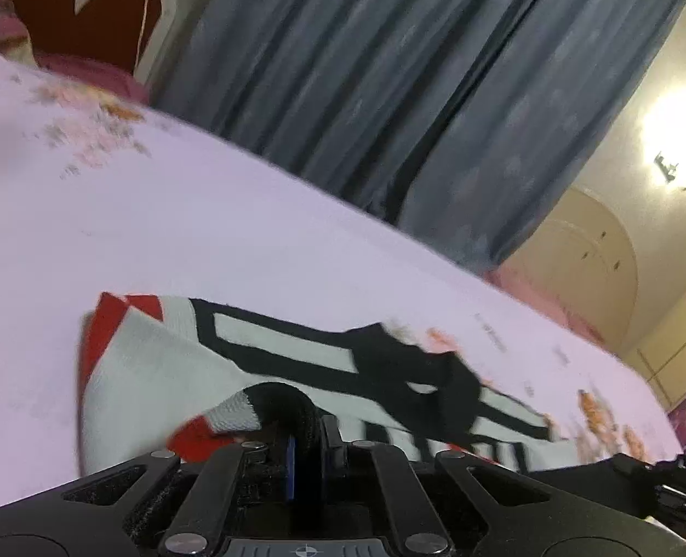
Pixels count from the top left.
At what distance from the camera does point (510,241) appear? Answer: About 1.66m
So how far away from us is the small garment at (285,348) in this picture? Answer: About 0.25m
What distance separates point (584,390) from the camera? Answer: About 0.56m
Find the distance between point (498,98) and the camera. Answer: About 1.36m
